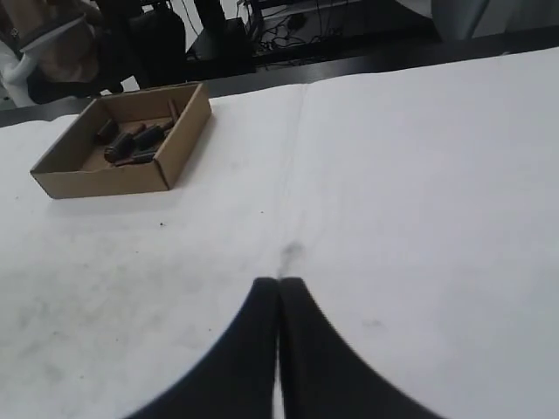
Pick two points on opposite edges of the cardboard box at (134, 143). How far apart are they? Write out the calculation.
Real span ~ 17.3 cm
Opposite edges: (42, 156), (199, 134)
Span in pixels = sqrt((199 - 42)**2 + (156 - 134)**2) = 159 px
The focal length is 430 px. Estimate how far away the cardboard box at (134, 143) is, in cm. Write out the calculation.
Distance from the camera = focal length * real span / span in pixels = 430 * 17.3 / 159 = 46.8 cm
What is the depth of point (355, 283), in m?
0.305
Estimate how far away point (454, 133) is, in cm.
40.6
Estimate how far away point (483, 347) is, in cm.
25.2
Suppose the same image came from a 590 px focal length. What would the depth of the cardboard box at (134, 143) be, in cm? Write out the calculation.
Distance from the camera = focal length * real span / span in pixels = 590 * 17.3 / 159 = 64.2 cm
